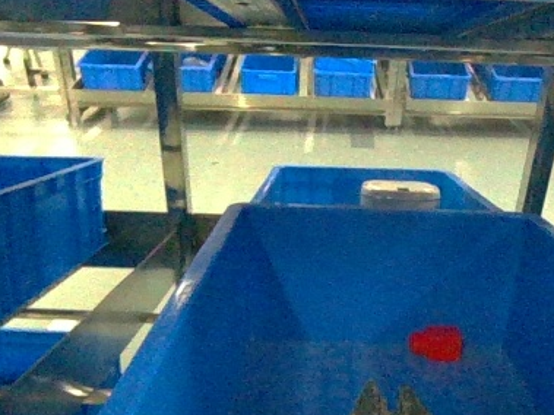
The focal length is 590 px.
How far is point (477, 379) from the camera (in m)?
0.656
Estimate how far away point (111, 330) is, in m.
0.742
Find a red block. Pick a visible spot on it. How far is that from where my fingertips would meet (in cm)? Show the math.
Where the fingertips would meet: pixel (384, 398), depth ≈ 10.1 cm
Red block: pixel (437, 341), depth ≈ 68.9 cm
Forward = object depth - fingertip depth = 68.9 - 10.1 = 58.8 cm
Right of the fingertips ≈ 11.5 cm
Down from the fingertips ≈ 6.6 cm
Straight-line distance = √(forward² + right² + down²) = √(58.8² + 11.5² + 6.6²) = 60.3 cm
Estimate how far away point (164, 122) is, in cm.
100.5
